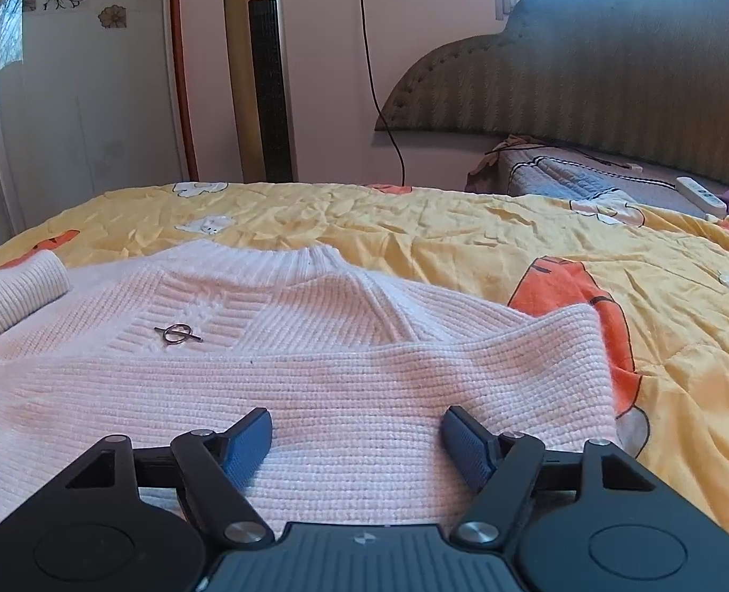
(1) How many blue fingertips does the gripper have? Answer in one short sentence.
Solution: The gripper has two blue fingertips.
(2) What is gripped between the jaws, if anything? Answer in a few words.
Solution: Nothing, the jaws are open
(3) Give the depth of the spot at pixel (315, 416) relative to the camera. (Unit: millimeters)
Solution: About 163 millimetres.
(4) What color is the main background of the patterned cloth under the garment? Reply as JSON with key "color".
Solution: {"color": "yellow"}
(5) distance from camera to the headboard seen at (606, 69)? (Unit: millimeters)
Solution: Roughly 892 millimetres.
